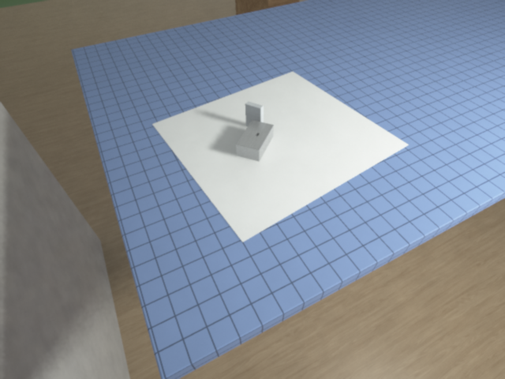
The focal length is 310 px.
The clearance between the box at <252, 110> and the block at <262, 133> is 0.6 centimeters.
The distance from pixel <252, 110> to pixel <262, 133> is 5.6 centimeters.
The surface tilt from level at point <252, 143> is 1 degree.
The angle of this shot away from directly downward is 41 degrees.
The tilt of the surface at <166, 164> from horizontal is 0 degrees.
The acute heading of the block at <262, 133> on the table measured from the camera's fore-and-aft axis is 23 degrees.
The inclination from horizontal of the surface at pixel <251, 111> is 90 degrees.
